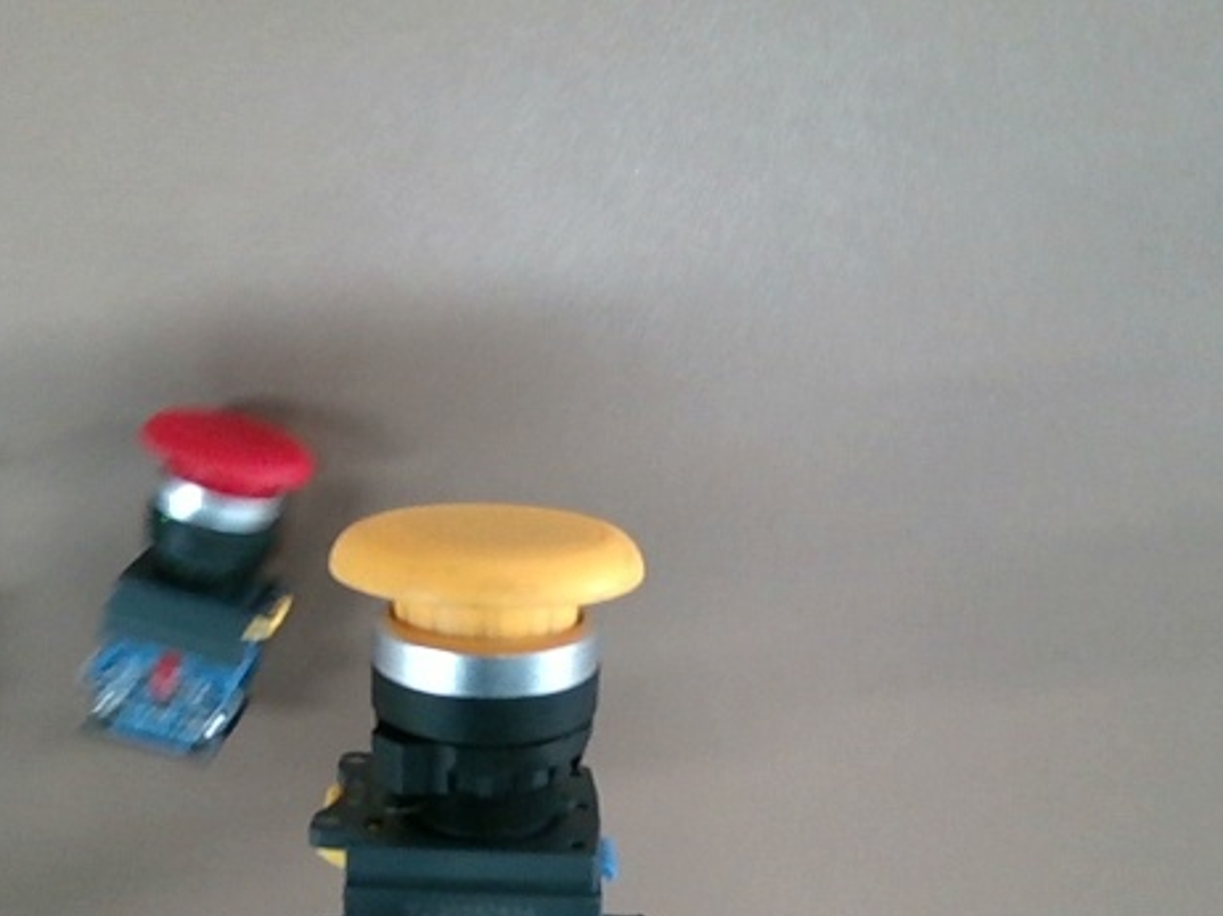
If the red button at pixel (218, 448) were moved slightly rightward in the frame, would it get farther from the yellow button at pixel (501, 573) in the image?
no

If this photo were mirrored by mistake, on which side of the yellow button at pixel (501, 573) would the red button at pixel (218, 448) appear, right or left?
right

With one ping from a sonar on the camera, would it pick up the echo off the yellow button at pixel (501, 573) after the one off the red button at pixel (218, 448)?
no

